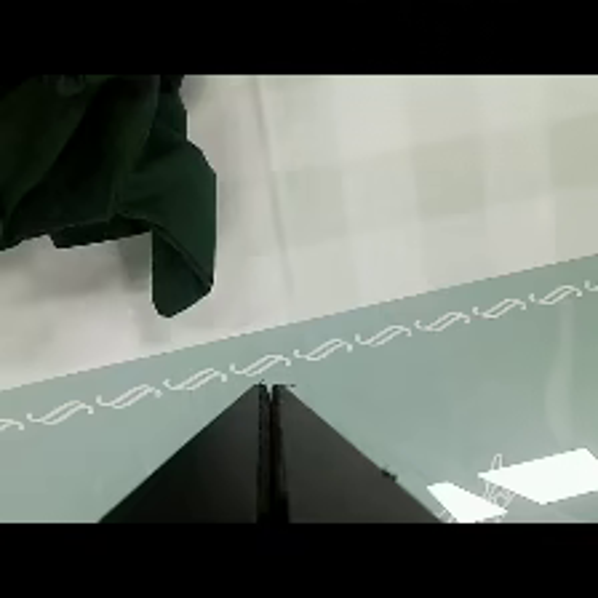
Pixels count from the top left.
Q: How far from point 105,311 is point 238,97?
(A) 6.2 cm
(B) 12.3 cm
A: (B) 12.3 cm
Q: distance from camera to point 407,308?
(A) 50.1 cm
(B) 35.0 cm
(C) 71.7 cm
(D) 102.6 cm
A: (B) 35.0 cm
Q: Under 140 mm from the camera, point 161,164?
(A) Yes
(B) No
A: (B) No
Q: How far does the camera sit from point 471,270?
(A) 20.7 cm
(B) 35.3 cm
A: (B) 35.3 cm
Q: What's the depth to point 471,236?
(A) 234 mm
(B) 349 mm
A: (B) 349 mm
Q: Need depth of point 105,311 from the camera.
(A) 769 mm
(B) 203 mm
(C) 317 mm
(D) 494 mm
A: (C) 317 mm
